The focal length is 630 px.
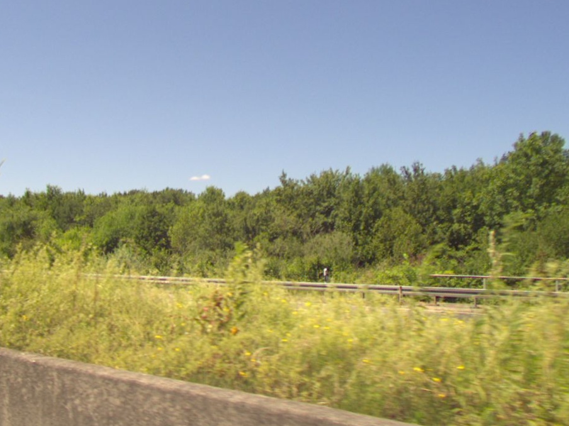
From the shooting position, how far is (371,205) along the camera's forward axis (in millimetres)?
46319

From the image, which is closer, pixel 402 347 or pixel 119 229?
pixel 402 347

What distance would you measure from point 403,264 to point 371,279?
73.9 feet

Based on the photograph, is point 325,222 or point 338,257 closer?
point 338,257

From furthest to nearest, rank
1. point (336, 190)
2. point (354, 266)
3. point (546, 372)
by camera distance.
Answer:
point (336, 190)
point (354, 266)
point (546, 372)

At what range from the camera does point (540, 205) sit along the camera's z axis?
130ft

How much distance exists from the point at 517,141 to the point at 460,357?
138ft

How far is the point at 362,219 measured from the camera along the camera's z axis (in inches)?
1818

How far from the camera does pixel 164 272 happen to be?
34444mm

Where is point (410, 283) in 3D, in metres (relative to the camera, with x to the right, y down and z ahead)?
(4.79, 2.70, 26.05)

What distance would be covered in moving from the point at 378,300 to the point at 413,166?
5023 cm

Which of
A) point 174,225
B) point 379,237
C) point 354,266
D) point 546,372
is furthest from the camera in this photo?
point 174,225

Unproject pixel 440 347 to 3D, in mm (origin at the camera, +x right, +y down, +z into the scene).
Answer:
(705, 612, 3101)

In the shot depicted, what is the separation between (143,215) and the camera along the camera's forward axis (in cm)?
6096

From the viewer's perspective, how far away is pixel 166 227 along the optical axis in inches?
2400

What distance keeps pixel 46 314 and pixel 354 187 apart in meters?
39.6

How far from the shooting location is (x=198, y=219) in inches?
2269

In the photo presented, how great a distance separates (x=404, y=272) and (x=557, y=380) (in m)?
23.1

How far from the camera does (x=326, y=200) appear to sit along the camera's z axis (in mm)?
48479

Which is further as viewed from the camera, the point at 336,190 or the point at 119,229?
the point at 119,229

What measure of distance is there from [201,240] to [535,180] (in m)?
24.1

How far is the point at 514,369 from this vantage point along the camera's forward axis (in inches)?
108

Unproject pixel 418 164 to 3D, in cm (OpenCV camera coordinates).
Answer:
(1044, -374, 5420)
